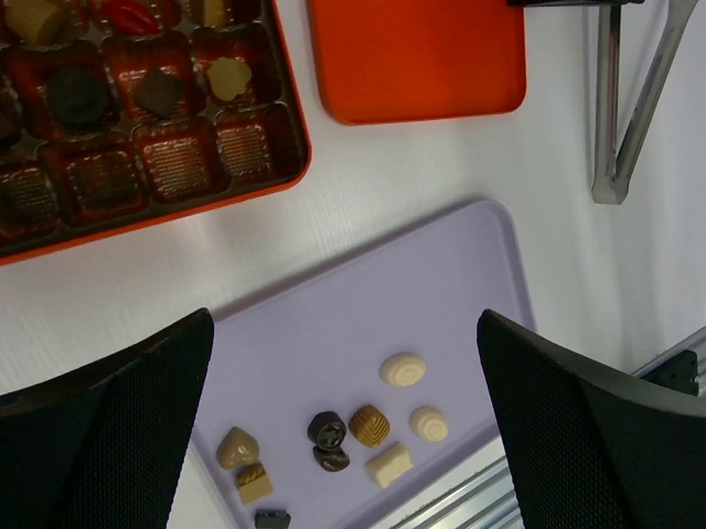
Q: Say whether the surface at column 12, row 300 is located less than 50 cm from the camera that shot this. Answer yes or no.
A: yes
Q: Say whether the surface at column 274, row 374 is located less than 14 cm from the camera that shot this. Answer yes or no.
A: no
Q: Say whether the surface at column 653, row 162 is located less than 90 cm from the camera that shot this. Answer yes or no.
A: yes
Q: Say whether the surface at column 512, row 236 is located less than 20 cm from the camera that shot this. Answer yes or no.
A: no
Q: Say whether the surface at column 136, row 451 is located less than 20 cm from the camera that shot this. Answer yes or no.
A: yes
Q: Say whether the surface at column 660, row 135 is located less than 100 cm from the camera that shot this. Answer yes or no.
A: yes
